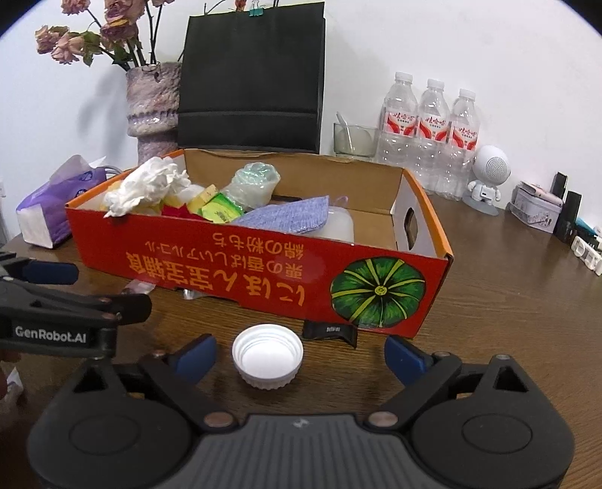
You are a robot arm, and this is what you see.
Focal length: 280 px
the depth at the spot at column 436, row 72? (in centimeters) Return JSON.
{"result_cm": 38.3}
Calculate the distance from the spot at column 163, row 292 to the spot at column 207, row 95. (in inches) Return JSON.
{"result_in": 14.3}
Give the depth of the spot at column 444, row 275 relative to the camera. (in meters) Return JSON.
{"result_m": 0.151}
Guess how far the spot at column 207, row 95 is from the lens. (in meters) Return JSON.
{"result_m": 0.387}
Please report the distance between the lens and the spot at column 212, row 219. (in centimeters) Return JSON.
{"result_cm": 24.5}
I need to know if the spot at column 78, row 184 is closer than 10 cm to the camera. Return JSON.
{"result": false}
